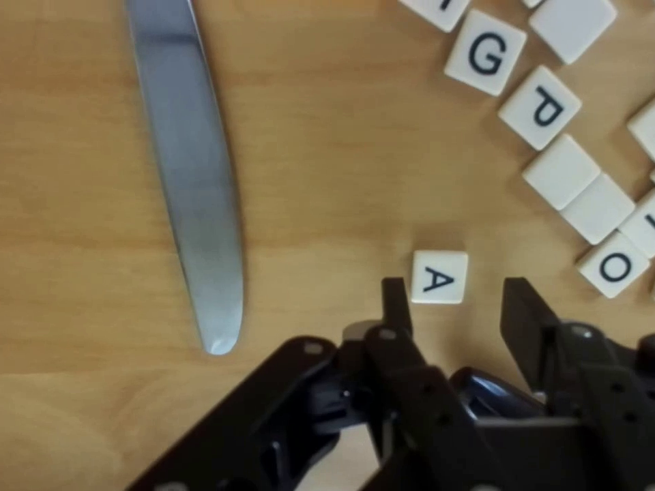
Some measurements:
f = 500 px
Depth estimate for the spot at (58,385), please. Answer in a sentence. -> Relative to the camera, the spot at (58,385) sits at a depth of 198 millimetres.
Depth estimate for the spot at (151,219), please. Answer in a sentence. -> Relative to the camera, the spot at (151,219) sits at a depth of 170 millimetres.
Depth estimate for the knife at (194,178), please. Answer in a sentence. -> Relative to the camera, the knife at (194,178) sits at a depth of 160 millimetres.
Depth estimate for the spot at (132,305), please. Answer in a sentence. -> Relative to the camera, the spot at (132,305) sits at a depth of 183 millimetres.
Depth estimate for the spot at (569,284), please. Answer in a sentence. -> Relative to the camera, the spot at (569,284) sits at a depth of 171 millimetres.
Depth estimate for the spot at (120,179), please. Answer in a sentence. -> Relative to the camera, the spot at (120,179) sits at a depth of 166 millimetres.
